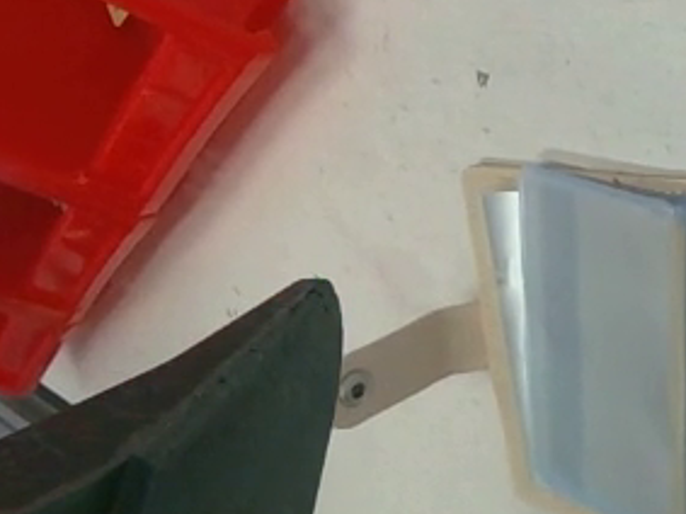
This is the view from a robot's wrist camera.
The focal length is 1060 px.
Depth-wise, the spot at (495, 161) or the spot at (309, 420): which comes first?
The spot at (309, 420).
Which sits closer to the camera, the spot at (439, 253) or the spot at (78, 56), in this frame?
The spot at (439, 253).
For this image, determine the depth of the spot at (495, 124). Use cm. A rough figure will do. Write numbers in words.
Twenty-nine centimetres.
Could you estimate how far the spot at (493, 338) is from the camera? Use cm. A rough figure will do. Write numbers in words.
Thirty-one centimetres.
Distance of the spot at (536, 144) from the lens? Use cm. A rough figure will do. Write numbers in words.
Twenty-seven centimetres.
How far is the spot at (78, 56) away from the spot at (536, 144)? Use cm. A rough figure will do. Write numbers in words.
Twenty-one centimetres.
